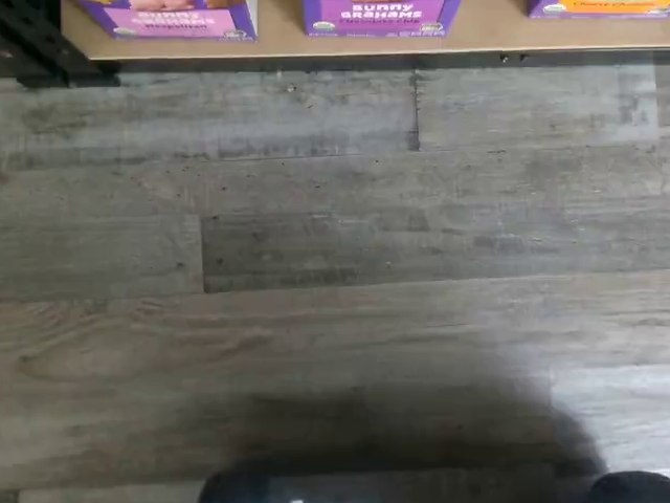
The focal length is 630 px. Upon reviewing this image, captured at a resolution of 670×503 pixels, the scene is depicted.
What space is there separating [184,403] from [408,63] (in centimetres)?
43.7

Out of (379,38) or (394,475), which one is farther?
(394,475)

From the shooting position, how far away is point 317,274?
2.226 ft

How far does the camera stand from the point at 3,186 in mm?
681

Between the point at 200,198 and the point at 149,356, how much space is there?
17.7 centimetres

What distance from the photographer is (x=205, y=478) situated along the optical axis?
67.1 cm

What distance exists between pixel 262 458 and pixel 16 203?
377mm

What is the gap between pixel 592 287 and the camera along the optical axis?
683 mm

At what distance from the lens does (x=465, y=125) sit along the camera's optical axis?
2.264 feet

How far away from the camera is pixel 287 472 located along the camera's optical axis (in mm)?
670

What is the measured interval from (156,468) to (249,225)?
0.898 ft

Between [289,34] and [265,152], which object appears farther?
[265,152]

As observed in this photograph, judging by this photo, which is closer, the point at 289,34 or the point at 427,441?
the point at 289,34

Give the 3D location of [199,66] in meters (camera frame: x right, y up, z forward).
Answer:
(-0.153, 0.207, 0.669)

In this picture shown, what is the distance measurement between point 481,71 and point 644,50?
0.573 feet

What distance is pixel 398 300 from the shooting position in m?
0.678

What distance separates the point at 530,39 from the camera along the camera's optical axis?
2.057 feet

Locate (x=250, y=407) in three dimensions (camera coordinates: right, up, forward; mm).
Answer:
(-99, -153, 672)

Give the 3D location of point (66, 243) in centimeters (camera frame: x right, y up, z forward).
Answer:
(-29.6, 2.1, 67.8)

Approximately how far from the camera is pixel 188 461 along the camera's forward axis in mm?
669

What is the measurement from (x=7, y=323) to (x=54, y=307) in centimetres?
5.2
